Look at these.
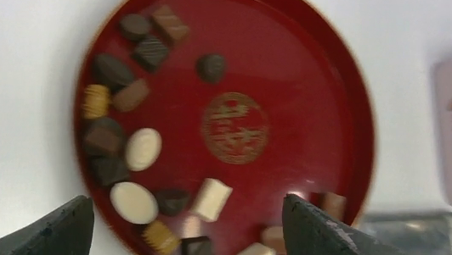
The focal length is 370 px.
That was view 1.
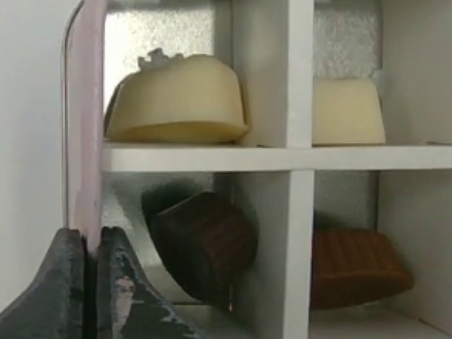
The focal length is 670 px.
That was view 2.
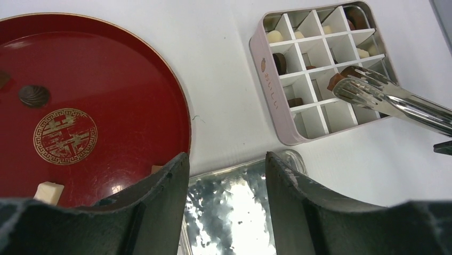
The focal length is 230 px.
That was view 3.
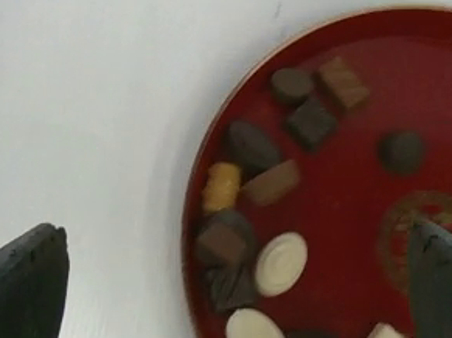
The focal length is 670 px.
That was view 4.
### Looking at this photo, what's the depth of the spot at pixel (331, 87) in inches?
Roughly 16.1 inches.

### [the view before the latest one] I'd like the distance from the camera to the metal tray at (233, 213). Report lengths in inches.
About 12.0 inches from the camera.

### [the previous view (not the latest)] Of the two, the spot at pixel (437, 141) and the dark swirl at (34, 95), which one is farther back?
The spot at pixel (437, 141) is further away.

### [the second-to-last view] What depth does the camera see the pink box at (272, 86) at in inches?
It's roughly 12.4 inches from the lens.

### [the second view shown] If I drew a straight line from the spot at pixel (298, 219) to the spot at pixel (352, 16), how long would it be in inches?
Close to 2.6 inches.

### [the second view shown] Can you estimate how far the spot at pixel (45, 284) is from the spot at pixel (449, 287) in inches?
roughly 4.1 inches

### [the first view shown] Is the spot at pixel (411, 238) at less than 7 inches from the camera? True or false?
False

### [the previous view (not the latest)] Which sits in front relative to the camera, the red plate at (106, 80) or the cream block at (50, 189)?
the cream block

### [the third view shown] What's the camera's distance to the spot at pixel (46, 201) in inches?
That's 10.0 inches.

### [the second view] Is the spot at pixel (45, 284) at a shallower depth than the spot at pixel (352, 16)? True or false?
True

